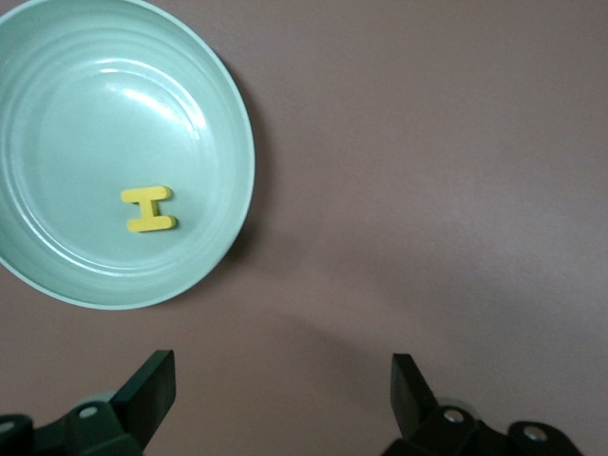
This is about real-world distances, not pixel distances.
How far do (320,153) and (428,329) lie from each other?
153mm

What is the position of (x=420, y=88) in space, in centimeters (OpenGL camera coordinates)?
(7.6, 9.6, -24.7)

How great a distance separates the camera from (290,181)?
25.9 centimetres

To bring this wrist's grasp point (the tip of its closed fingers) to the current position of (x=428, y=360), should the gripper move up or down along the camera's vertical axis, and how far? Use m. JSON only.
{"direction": "down", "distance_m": 0.036}

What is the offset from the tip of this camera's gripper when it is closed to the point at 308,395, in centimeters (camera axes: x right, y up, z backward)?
(1.1, -6.6, -12.3)

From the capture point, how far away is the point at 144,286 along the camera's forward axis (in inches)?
10.03

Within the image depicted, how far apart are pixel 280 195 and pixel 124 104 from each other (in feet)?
0.402

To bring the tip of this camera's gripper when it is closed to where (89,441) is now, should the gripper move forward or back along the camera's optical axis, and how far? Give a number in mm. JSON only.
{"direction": "back", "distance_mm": 75}

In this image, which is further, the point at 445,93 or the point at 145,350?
the point at 145,350

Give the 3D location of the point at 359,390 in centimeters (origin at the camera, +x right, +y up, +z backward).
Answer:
(4.1, -12.4, -28.5)

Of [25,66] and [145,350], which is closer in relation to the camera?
[25,66]

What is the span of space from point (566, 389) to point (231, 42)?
355 millimetres

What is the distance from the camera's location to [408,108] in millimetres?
249

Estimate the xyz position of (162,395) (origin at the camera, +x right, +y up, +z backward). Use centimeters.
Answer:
(-5.4, -6.2, -13.8)

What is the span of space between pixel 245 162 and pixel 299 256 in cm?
7.8

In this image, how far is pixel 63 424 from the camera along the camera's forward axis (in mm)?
100

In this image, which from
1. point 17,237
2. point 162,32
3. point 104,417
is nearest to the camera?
point 104,417

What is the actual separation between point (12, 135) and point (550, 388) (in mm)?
434

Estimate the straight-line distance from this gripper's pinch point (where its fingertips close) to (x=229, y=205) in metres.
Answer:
0.122

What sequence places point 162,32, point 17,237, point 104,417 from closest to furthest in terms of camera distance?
point 104,417, point 162,32, point 17,237

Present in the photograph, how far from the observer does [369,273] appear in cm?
26.9

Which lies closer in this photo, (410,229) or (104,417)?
(104,417)

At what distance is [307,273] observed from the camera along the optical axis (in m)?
0.270

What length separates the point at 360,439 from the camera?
293 millimetres

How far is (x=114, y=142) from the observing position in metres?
0.253

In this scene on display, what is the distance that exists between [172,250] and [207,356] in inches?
3.48

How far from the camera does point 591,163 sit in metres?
0.252
